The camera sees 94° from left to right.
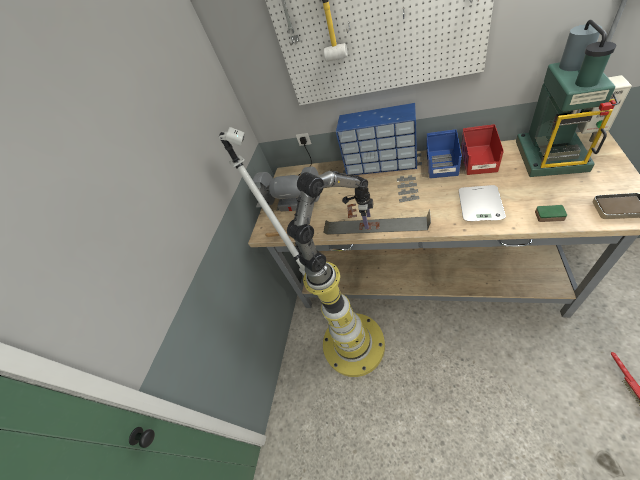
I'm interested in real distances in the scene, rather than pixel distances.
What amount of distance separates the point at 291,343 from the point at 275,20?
1925 mm

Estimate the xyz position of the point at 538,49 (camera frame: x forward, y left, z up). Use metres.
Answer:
(1.285, -0.934, 0.814)

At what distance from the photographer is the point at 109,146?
96.9 centimetres

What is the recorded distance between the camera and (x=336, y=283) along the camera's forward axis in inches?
53.74

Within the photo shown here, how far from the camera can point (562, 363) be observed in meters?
1.685

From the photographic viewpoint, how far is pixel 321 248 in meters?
1.669

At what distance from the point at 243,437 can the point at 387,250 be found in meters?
1.446

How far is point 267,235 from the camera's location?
1.629m

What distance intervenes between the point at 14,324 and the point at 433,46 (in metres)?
1.730

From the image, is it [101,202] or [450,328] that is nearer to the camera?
[101,202]

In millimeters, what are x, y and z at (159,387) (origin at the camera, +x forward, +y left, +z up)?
(1121, 598, -550)

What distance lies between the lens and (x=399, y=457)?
1.614 metres

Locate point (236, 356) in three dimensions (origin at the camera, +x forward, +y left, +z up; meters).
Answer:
(1.597, 0.444, -0.619)

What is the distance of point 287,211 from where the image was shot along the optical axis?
5.670ft

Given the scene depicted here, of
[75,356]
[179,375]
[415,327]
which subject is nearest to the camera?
[75,356]

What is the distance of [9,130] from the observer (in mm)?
729

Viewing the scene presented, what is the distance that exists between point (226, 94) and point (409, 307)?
176.2 cm

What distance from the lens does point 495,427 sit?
158.7 centimetres

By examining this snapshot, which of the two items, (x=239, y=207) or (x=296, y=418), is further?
(x=296, y=418)

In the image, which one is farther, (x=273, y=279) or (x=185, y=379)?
(x=273, y=279)

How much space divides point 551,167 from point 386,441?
163.2cm

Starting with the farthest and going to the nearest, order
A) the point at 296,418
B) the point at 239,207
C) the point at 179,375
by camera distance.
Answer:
the point at 296,418 > the point at 239,207 > the point at 179,375

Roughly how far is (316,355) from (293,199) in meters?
1.108
